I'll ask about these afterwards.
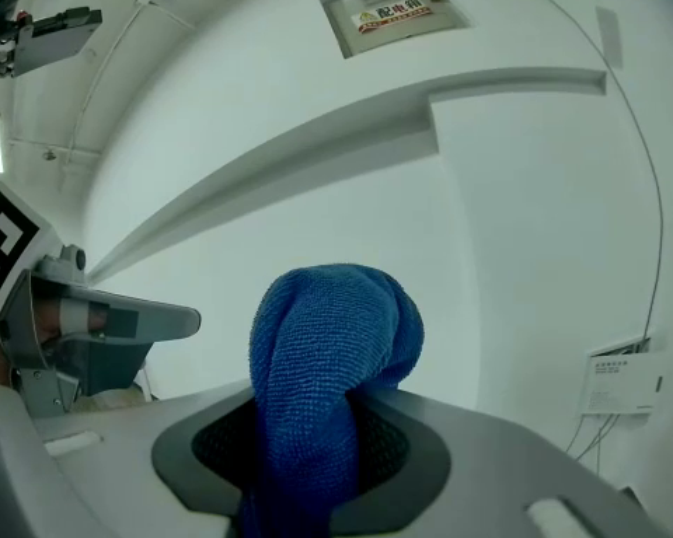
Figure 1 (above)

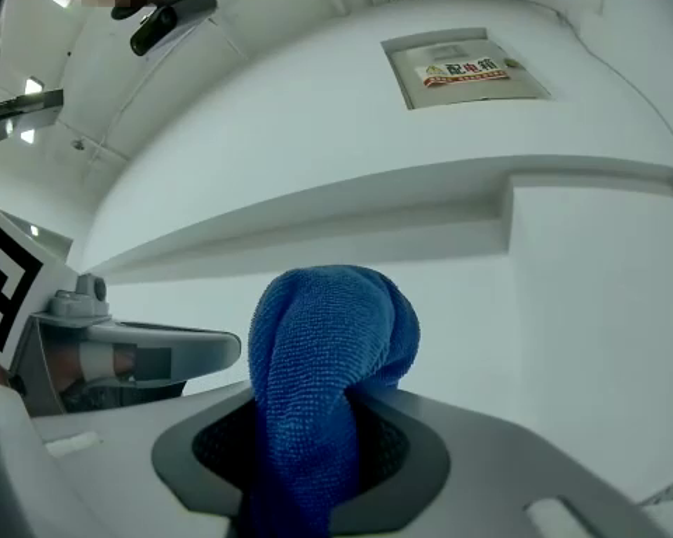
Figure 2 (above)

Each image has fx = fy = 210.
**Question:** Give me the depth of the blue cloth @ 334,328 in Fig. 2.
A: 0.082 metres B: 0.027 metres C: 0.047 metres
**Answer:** A

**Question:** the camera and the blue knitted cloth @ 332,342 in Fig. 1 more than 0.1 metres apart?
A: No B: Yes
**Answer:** A

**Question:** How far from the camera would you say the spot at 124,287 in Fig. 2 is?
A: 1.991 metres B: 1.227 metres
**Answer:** B

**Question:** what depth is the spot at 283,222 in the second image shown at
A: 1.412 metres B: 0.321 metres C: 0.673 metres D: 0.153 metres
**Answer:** C

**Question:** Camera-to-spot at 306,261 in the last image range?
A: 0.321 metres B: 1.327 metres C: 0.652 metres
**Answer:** C

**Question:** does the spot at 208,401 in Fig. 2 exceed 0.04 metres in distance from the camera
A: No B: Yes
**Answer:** B

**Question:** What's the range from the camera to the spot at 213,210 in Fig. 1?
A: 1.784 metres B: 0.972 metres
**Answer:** B

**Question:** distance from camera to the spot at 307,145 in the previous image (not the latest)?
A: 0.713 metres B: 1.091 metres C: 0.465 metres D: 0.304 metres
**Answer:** A

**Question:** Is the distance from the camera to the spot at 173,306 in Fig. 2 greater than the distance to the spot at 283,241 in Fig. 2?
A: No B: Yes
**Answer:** B

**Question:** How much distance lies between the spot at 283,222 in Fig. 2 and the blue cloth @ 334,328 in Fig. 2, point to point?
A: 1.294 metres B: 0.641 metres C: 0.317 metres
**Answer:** B

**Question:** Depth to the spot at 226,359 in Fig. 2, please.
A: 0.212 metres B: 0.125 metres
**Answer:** B

